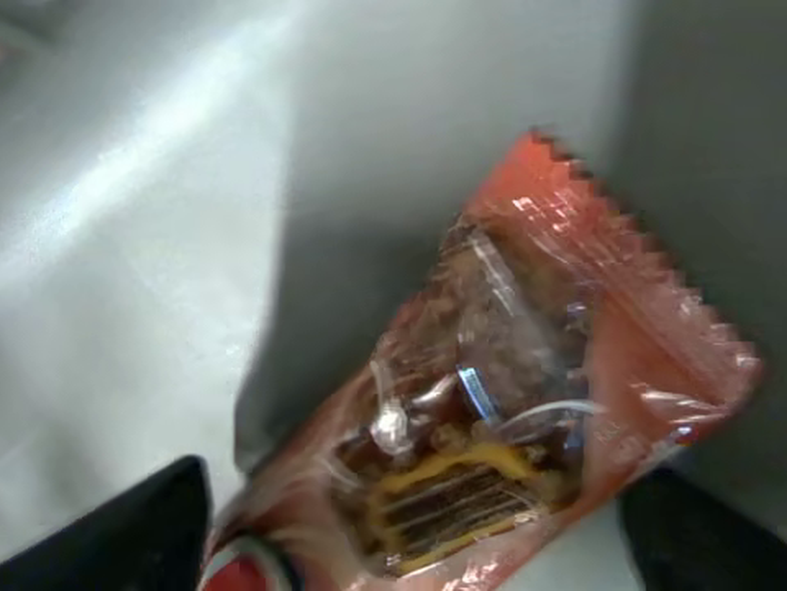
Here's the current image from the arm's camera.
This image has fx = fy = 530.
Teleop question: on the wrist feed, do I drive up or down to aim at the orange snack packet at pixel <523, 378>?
In the picture, up.
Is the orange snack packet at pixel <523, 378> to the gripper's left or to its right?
right
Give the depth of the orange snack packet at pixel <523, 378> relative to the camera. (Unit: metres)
The depth is 0.082 metres.
